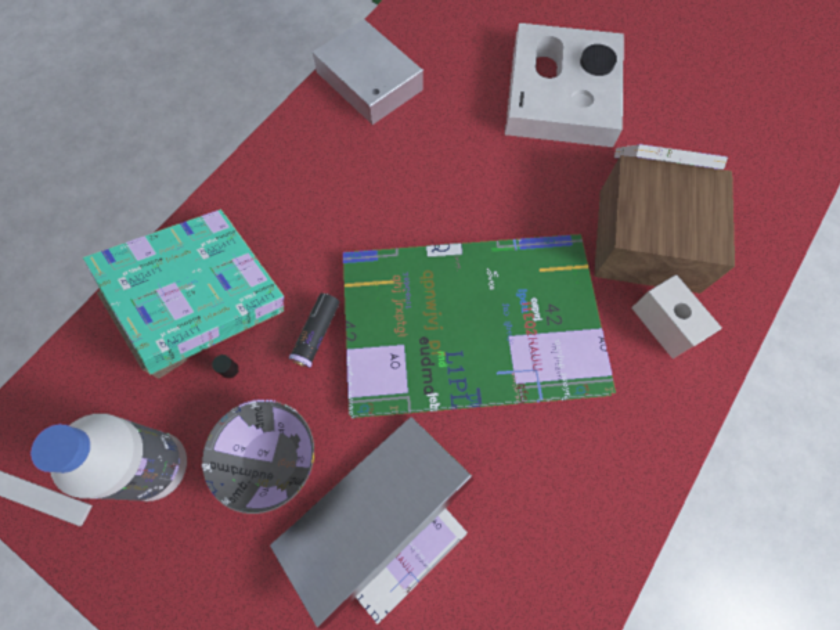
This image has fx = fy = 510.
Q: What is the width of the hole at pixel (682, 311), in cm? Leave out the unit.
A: 1.6
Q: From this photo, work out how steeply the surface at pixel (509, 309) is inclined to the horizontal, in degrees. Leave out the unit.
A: 0
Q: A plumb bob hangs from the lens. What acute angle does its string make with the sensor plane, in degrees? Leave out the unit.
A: 68
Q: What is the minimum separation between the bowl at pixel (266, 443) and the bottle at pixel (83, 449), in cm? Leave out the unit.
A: 2.9
